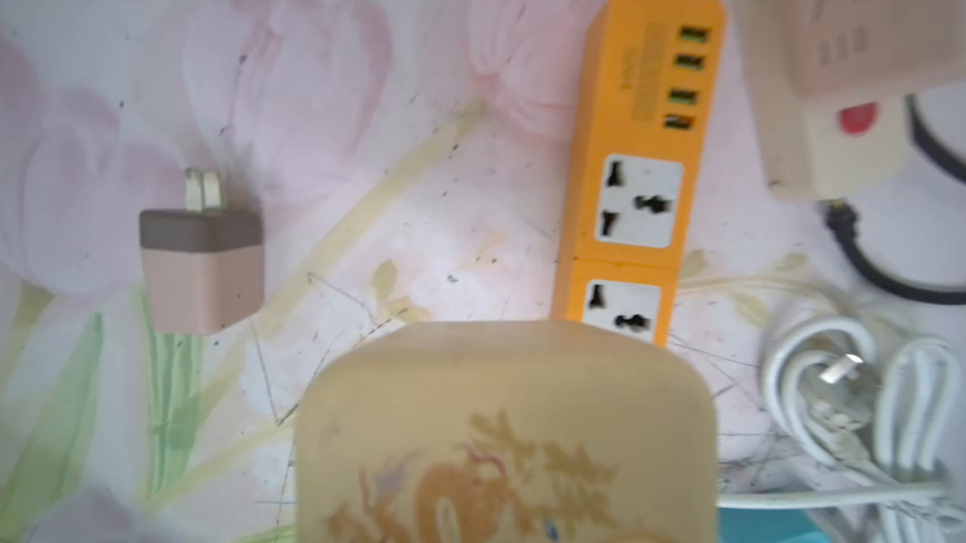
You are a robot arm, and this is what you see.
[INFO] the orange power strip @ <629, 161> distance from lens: 15.4 cm
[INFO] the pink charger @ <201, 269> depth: 14.5 cm
